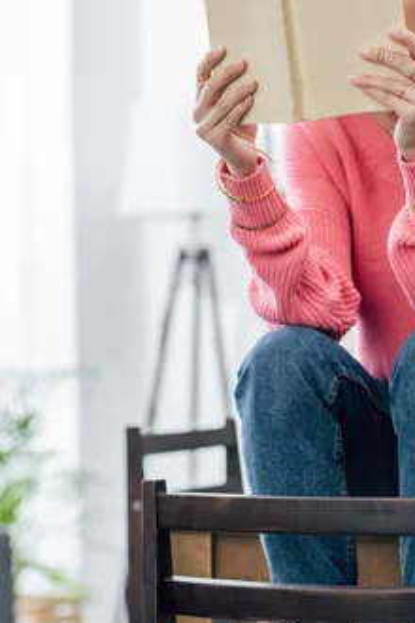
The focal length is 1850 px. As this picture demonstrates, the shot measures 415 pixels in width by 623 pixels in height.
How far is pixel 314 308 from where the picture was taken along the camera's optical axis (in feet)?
6.70

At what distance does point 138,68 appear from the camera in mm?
4919

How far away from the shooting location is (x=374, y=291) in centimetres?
216

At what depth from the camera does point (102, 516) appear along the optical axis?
15.9ft

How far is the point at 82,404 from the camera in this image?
4757 millimetres

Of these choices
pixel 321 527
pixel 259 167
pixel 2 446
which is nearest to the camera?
pixel 321 527

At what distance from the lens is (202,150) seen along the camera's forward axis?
4598 millimetres

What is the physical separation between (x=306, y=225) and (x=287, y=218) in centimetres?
6

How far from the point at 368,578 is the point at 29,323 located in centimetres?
291

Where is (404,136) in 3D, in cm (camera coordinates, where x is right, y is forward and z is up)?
(20, 183, 17)

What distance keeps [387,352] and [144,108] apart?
2393 mm

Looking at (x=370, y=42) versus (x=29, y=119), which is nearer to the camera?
(x=370, y=42)

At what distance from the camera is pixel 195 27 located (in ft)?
15.8

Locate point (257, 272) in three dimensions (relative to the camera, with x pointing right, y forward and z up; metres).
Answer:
(0.06, 2.09, 0.04)

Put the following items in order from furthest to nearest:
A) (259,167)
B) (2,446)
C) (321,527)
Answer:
(2,446)
(259,167)
(321,527)

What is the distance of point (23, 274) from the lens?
4.75m

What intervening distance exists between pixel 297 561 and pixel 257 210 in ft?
1.34

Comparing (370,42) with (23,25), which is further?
(23,25)

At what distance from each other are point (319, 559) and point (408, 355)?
241mm

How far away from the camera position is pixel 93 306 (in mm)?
4791

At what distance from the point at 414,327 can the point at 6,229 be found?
2723 millimetres

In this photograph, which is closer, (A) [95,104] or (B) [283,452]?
(B) [283,452]

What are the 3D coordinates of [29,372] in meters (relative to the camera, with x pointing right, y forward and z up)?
(-0.44, 4.55, -0.15)
